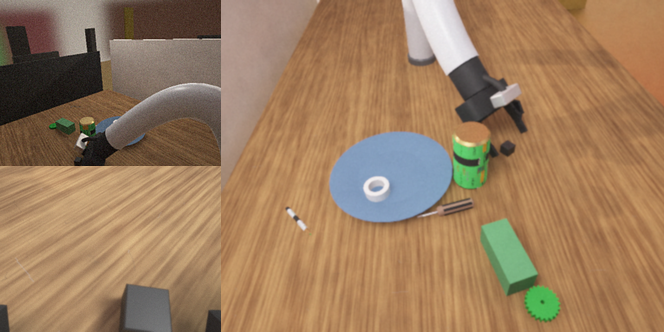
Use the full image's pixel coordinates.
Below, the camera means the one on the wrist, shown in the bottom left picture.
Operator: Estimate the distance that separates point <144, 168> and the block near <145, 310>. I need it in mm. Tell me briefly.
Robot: Roughly 176 mm.
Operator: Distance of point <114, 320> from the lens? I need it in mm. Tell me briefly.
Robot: Around 100 mm.
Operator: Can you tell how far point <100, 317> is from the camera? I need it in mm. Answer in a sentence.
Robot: It's about 101 mm away.
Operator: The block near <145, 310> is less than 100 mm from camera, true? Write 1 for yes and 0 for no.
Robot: 1
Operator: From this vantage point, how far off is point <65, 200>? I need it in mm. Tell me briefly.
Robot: Roughly 160 mm.
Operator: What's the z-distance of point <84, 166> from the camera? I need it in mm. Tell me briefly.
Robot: Approximately 197 mm.
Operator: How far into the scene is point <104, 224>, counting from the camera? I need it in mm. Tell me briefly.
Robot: Roughly 145 mm.
